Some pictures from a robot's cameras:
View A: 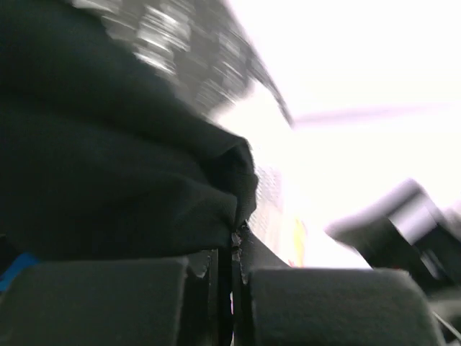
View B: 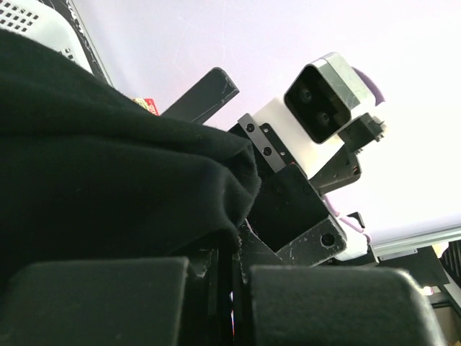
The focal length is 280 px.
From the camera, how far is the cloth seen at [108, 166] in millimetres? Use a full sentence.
The cloth seen at [108, 166] lies at roughly 92 mm from the camera.
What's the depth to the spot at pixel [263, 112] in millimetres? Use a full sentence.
In this image, the depth of the spot at pixel [263, 112] is roughly 206 mm.
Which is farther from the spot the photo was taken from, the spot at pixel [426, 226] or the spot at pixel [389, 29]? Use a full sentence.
From the camera's viewpoint, the farther of the spot at pixel [426, 226] and the spot at pixel [389, 29] is the spot at pixel [426, 226].
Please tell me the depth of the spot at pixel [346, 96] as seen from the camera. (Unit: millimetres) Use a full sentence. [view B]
The estimated depth of the spot at pixel [346, 96] from the camera is 161 mm.
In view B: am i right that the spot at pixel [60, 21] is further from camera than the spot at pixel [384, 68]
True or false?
false
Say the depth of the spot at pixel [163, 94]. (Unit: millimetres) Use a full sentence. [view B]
The distance from the camera to the spot at pixel [163, 94] is 768 mm.
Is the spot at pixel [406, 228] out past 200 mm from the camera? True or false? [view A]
true
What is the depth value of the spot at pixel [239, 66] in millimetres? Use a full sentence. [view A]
The spot at pixel [239, 66] sits 672 mm from the camera.
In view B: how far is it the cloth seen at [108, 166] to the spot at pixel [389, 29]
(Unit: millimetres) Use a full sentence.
The cloth seen at [108, 166] and the spot at pixel [389, 29] are 731 mm apart.
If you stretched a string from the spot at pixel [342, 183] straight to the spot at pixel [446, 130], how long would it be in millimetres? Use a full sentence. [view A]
The real-world distance between the spot at pixel [342, 183] and the spot at pixel [446, 130] is approximately 330 mm.
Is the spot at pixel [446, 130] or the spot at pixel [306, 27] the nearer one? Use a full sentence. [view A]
Checking the spot at pixel [446, 130] against the spot at pixel [306, 27], the one with less depth is the spot at pixel [306, 27].
